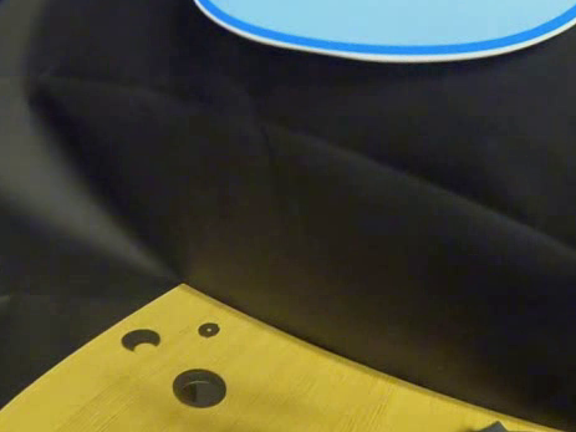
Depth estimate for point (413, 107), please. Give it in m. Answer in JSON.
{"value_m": 0.225}
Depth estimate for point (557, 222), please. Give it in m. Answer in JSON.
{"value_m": 0.203}
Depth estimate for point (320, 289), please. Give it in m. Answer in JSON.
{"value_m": 0.351}
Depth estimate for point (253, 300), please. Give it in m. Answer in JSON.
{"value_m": 0.425}
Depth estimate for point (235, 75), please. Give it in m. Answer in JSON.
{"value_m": 0.283}
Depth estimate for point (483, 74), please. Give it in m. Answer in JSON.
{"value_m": 0.192}
